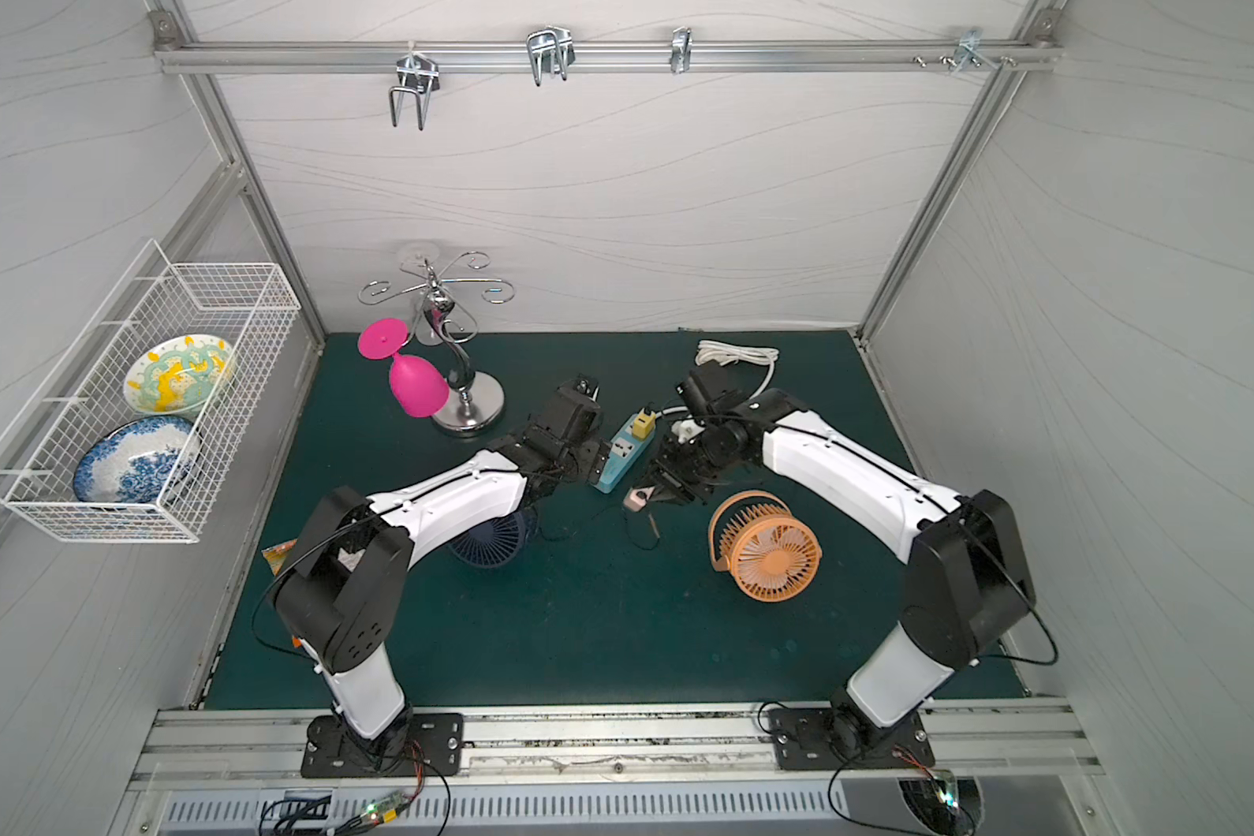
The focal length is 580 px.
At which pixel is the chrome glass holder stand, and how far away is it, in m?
(475, 401), 1.119 m
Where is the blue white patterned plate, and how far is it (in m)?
(130, 462), 0.637 m
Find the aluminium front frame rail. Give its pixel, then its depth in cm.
(189, 751), 76.0 cm
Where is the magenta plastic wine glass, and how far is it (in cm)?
(418, 387), 92.7 cm
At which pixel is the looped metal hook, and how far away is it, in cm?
(550, 49), 78.3 cm
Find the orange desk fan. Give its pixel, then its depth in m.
(770, 553), 0.823 m
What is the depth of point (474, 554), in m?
0.863
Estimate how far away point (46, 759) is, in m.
0.614
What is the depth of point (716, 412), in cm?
69.1
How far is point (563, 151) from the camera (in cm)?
95.6
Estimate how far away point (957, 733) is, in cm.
77.2
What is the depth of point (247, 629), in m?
0.845
